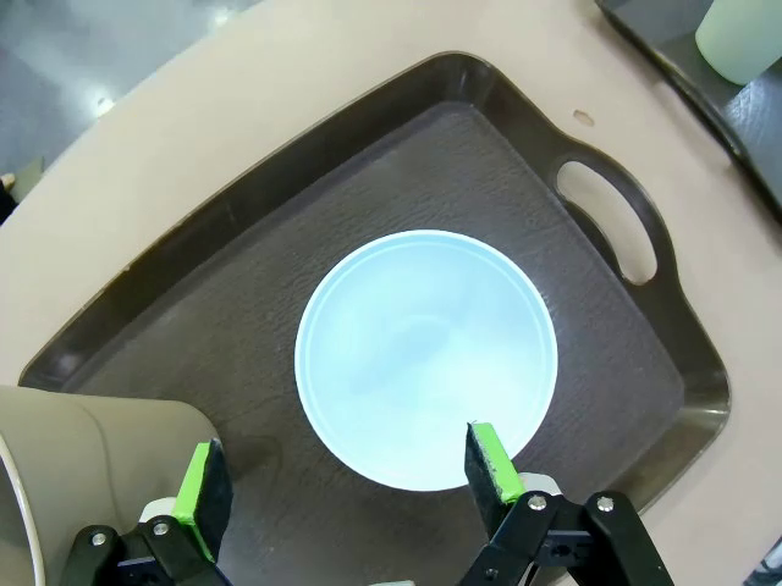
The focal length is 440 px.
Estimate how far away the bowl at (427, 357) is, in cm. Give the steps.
Physical span ≈ 11.6 cm
Edges: (309, 422), (540, 295)
Span in the image = √((540 − 309)² + (422 − 295)²) = 264 px
Depth = focal length × physical span ÷ span in the image = 440 × 11.6 ÷ 264 = 19.3 cm
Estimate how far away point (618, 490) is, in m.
0.216
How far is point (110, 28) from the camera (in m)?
1.350
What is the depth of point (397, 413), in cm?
19.2
